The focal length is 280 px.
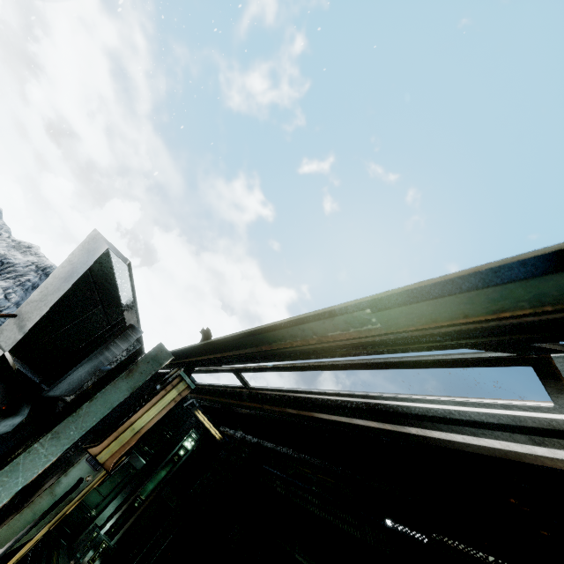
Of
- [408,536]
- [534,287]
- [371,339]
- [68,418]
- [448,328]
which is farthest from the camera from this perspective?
[408,536]

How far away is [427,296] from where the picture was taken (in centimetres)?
56

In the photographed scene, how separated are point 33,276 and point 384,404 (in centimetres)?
1583

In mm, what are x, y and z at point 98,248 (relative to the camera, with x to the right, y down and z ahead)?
(-992, -183, 1522)

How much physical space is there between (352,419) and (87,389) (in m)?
2.41

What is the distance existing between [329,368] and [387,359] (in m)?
0.73

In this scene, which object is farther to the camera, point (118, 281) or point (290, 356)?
point (118, 281)

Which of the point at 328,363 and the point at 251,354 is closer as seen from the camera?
the point at 251,354

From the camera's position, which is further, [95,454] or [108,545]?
[108,545]

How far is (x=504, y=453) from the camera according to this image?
6.25 ft

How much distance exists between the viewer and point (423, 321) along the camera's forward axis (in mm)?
603

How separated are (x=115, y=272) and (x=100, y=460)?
3.49 feet

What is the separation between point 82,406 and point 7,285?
1397cm

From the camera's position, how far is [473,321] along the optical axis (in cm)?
54

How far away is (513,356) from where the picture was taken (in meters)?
1.49

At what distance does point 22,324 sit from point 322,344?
1.63m

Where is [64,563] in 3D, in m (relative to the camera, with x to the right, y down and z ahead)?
(-5.29, 6.85, 6.86)

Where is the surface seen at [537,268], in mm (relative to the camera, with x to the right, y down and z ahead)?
(387, -21, 428)

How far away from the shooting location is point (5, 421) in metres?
1.62

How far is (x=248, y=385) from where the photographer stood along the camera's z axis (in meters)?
4.16

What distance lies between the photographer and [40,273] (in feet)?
42.7

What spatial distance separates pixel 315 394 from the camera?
10.0ft

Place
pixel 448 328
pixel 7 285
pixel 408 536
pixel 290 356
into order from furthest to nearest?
1. pixel 7 285
2. pixel 408 536
3. pixel 290 356
4. pixel 448 328
